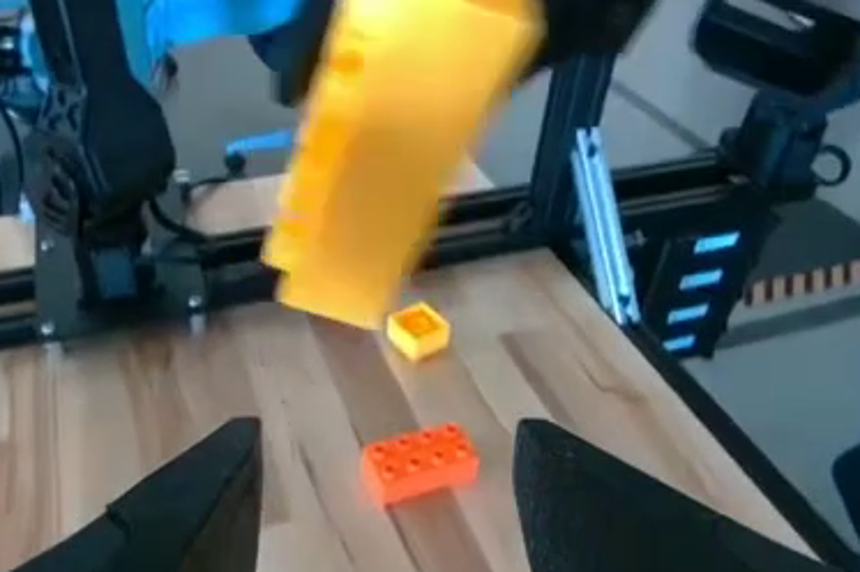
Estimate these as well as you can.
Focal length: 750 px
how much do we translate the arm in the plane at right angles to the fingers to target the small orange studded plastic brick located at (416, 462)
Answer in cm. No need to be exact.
4 cm to the right / 17 cm down.
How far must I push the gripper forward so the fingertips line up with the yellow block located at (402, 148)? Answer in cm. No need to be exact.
4 cm.
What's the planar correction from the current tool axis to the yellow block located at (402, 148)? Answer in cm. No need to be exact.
0 cm to the right / 4 cm up.
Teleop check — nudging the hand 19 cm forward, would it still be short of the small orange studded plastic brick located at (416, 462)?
Yes.
